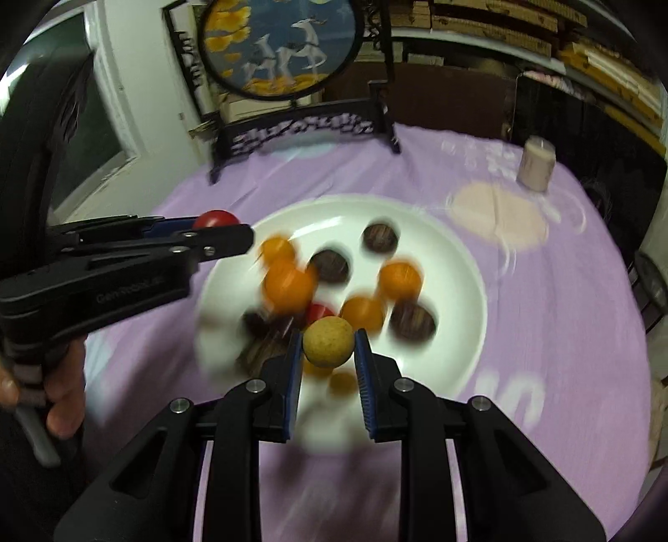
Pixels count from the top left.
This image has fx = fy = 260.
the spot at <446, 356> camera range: 18.1 cm
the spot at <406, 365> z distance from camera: 19.1 cm
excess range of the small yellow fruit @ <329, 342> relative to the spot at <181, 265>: 3.3 cm
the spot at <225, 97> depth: 113.3 cm
